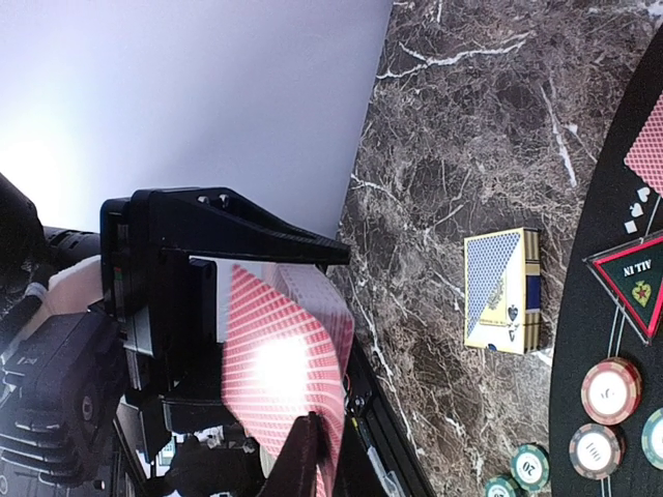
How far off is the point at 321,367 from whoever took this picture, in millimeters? 86
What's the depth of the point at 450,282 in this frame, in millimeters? 327
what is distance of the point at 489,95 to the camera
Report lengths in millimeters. 274
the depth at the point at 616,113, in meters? 0.158
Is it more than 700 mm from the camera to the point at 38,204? No.
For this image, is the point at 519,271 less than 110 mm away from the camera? No.
